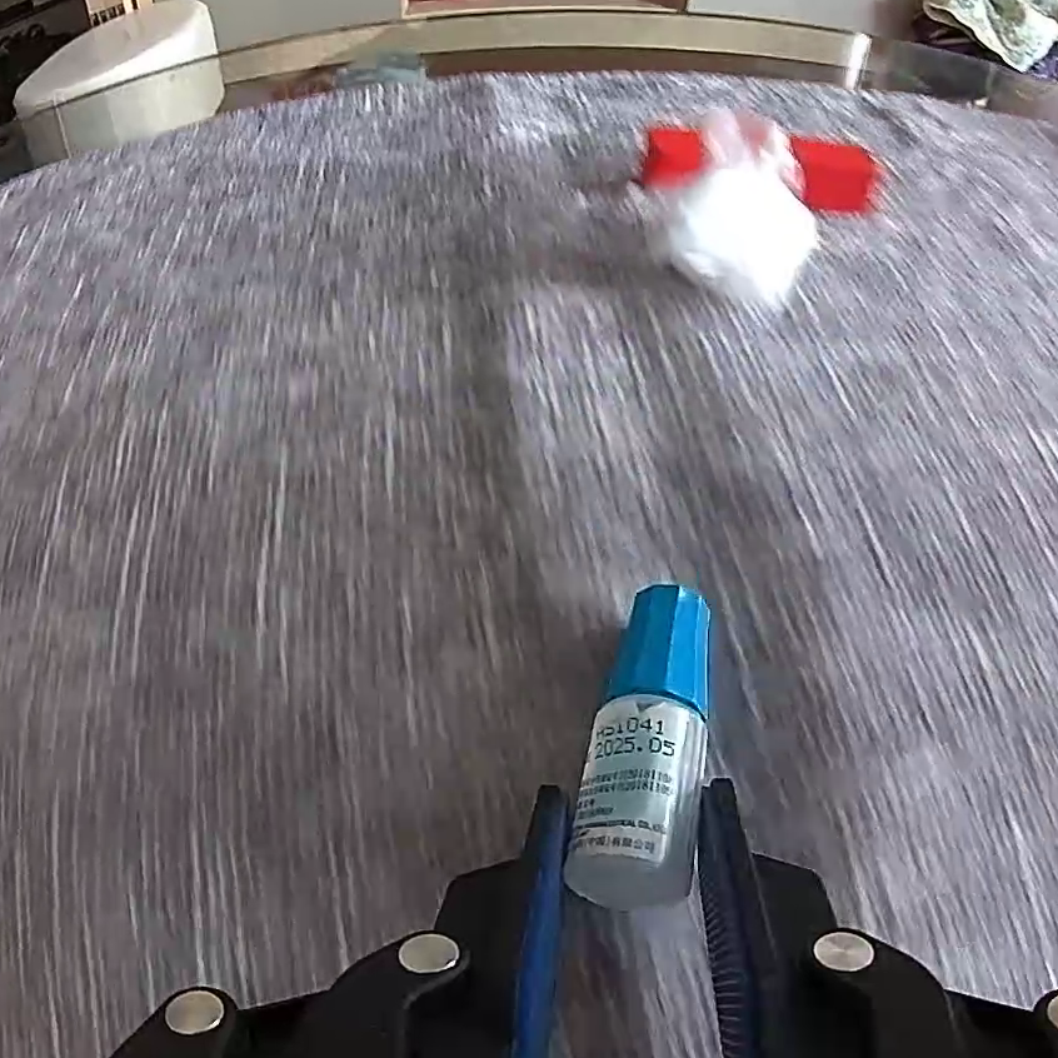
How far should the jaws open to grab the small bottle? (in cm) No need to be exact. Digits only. 2
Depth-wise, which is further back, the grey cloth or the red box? red box
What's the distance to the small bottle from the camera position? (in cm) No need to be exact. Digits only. 11
